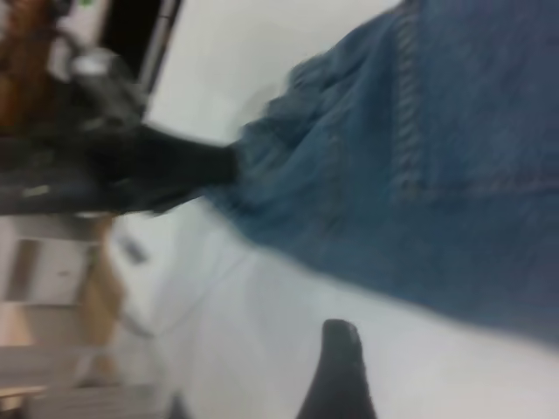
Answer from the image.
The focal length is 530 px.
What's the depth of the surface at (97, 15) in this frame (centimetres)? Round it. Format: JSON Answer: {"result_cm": 156}
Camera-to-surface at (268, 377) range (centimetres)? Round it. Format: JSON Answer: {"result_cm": 41}
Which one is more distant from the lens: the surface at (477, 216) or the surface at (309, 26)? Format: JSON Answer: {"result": "surface at (309, 26)"}
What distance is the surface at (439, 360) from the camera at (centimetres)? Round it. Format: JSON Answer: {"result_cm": 30}
